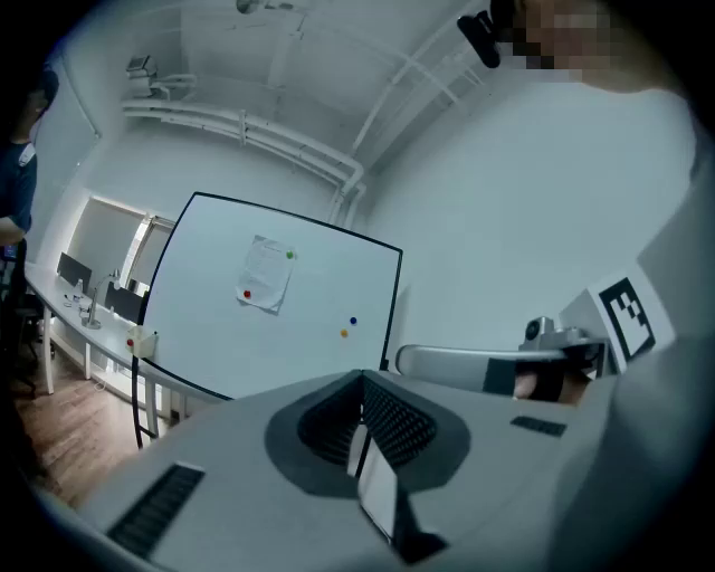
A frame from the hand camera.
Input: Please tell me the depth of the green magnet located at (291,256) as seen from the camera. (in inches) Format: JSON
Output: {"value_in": 28.2}
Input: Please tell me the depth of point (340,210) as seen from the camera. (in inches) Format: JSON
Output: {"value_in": 72.2}
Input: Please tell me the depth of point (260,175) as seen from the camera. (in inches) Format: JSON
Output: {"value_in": 58.0}
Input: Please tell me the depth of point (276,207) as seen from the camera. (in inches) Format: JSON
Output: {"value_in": 59.1}
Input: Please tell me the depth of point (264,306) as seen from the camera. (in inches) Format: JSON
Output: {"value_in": 25.4}
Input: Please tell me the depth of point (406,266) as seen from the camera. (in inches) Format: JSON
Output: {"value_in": 44.1}
